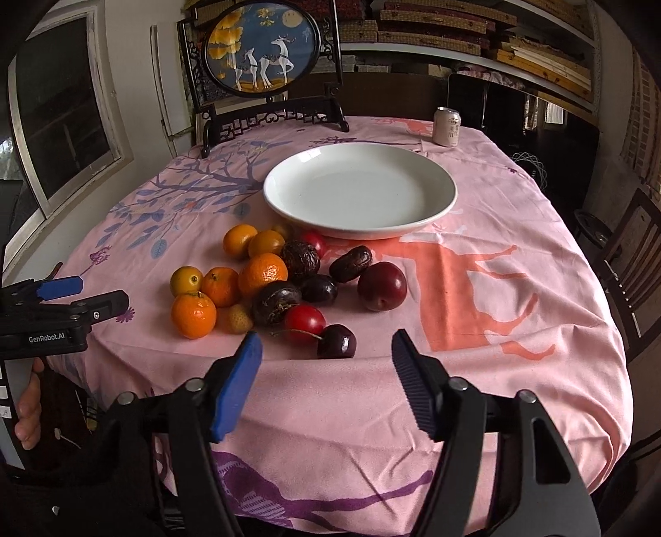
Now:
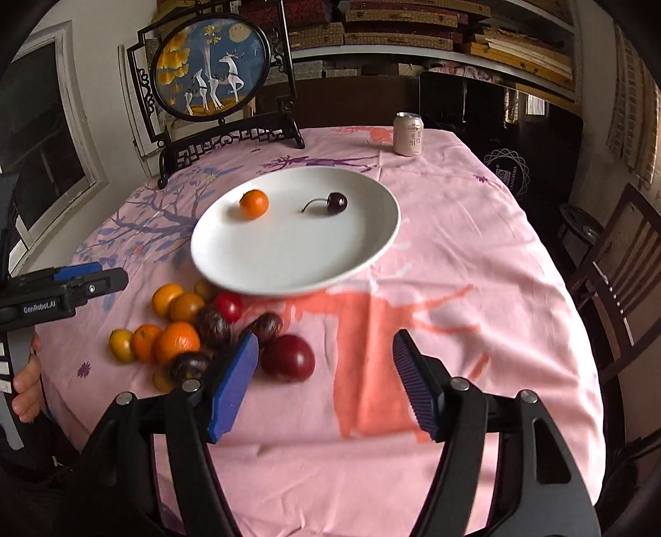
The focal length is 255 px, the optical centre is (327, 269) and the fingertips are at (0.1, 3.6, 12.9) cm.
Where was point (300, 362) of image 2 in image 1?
[398, 285]
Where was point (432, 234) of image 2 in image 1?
[478, 206]
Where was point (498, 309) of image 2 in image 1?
[538, 266]
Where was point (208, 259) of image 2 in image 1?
[288, 203]
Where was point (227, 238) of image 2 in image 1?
[304, 188]
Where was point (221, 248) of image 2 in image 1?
[299, 196]
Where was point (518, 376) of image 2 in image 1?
[560, 314]
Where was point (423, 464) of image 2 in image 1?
[505, 379]
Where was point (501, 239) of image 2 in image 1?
[533, 216]
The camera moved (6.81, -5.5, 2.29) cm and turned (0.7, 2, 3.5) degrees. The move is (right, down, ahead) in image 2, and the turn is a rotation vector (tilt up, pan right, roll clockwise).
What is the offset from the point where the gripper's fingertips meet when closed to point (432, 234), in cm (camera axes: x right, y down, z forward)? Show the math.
Same point in image 1: (478, 206)
Lens distortion: too large to triangulate
Depth by eye ≈ 28.8 cm
Right of the camera ≈ 12.8 cm
Down from the camera ≈ -4.2 cm
From the fingertips = (right, down, depth) − fingertips = (12.8, -4.2, 28.8) − (0.1, 3.6, 12.9) = (12.7, -7.8, 15.9) cm
Would closing now pinch that exact spot? no
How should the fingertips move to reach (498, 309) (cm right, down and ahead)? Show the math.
Same point in image 1: (538, 266)
Lens distortion: too large to triangulate
Depth by eye ≈ 20.2 cm
Right of the camera ≈ 16.5 cm
Down from the camera ≈ 3.8 cm
From the fingertips = (right, down, depth) − fingertips = (16.5, 3.8, 20.2) − (0.1, 3.6, 12.9) = (16.4, 0.2, 7.3) cm
Would closing now pinch that exact spot? no
